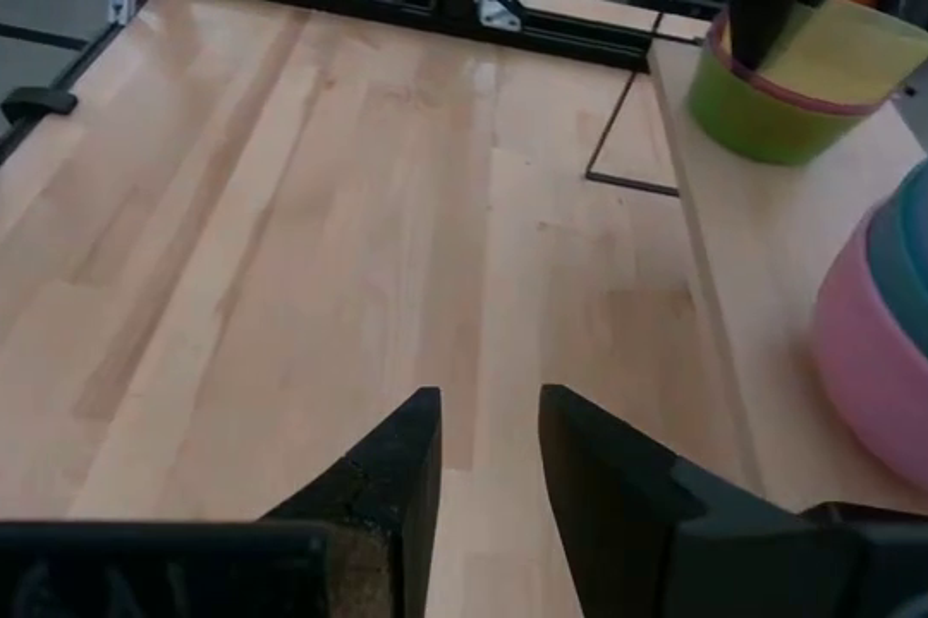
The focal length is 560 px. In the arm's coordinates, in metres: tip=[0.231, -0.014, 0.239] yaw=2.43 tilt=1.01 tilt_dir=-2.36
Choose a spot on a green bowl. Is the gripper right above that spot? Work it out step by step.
Green bowl: pixel (758, 117)
Going straight down, the gripper lands: below the picture
Gap right in the picture ≈ 0.202 m
Gap up in the picture ≈ 0.255 m
Picture right, in the arm's axes = (cos(yaw), sin(yaw)) = (cos(2.43), sin(2.43)) = (-0.757, 0.653)
Picture up, in the arm's axes = (-sin(yaw), cos(yaw)) = (-0.653, -0.757)
Move = gap right × picture right + gap up × picture up = 0.202 × (-0.757, 0.653) + 0.255 × (-0.653, -0.757) = (-0.319, -0.061) m
New position = tip + move = (0.231, -0.014) + (-0.319, -0.061) = (-0.088, -0.075) m
Length of the move = √((-0.319)² + (-0.061)²) = 0.325 m
Lined up (within 0.02 m)? 0.325 ≥ 0.02, so no
